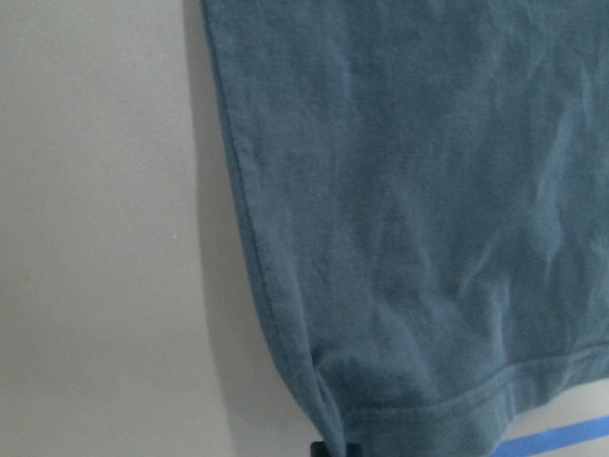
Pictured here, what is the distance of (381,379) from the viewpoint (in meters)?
0.169

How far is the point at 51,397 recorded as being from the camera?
0.482 feet

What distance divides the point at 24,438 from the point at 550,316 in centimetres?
21.4

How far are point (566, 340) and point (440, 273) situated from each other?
72 mm

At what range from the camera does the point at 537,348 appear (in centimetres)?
20.0

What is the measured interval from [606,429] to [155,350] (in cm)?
22.2

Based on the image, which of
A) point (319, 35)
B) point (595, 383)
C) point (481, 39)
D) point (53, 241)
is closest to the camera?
point (53, 241)

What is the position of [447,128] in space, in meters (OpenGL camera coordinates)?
(0.060, 0.043, -0.185)

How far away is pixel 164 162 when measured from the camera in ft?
0.505

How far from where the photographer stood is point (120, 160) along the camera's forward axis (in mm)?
150

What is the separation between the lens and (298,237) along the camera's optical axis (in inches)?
6.67

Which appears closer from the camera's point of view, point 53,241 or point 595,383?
point 53,241

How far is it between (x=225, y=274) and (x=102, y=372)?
0.174 feet

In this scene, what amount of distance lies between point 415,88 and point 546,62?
0.070 m

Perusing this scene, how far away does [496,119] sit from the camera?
0.636 feet

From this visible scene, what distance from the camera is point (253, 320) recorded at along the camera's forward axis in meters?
0.165

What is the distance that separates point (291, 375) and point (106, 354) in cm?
6.4

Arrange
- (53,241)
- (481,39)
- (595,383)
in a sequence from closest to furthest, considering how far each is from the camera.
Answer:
(53,241)
(481,39)
(595,383)

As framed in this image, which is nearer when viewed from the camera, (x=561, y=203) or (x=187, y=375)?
(x=187, y=375)

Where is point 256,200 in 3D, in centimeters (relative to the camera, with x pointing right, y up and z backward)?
(-1.8, 1.1, -16.2)

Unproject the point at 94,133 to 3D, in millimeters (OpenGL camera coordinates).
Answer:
(-70, 32, -147)

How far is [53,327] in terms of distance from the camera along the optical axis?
146mm

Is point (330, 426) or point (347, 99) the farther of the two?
point (347, 99)
